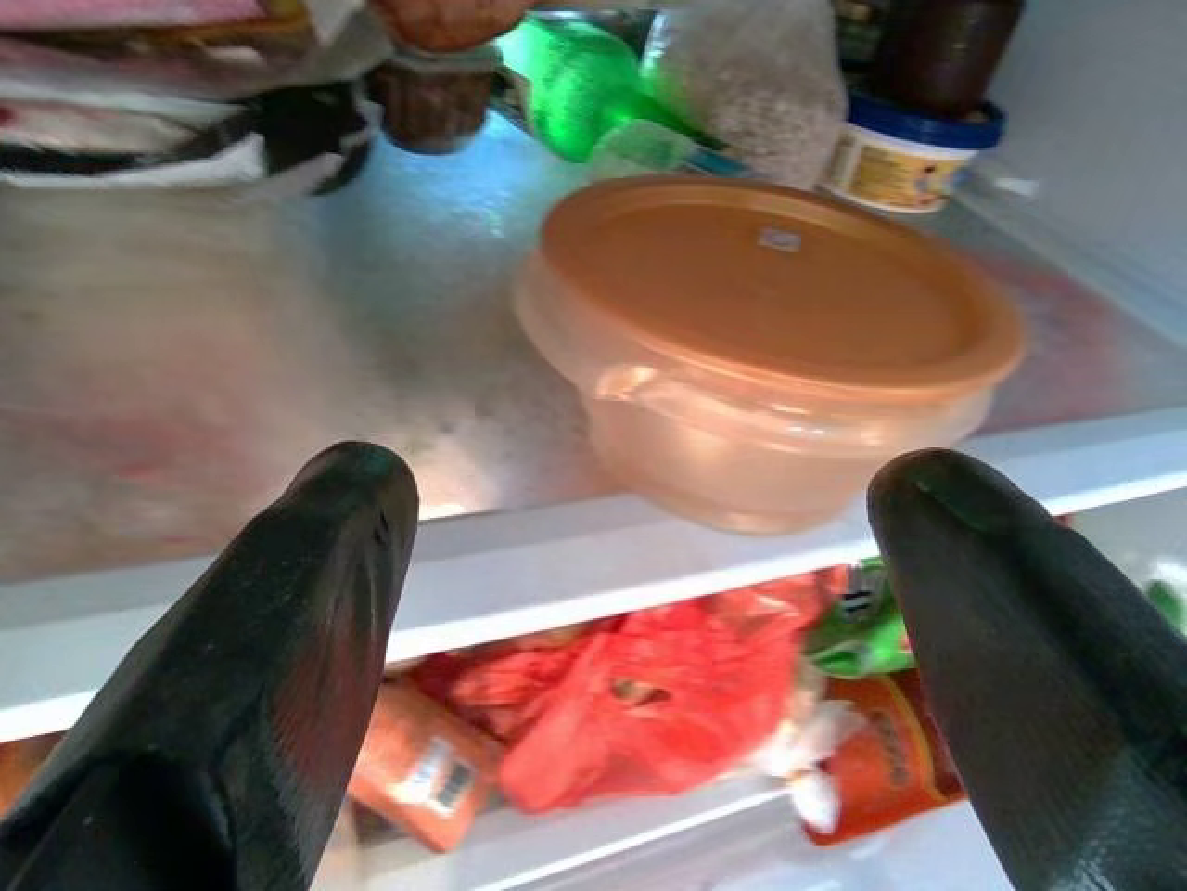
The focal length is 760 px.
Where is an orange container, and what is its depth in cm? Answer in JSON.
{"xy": [772, 342], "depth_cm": 17.8}
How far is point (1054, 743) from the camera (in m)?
0.066
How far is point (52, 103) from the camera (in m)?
0.284
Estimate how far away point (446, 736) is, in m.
0.339
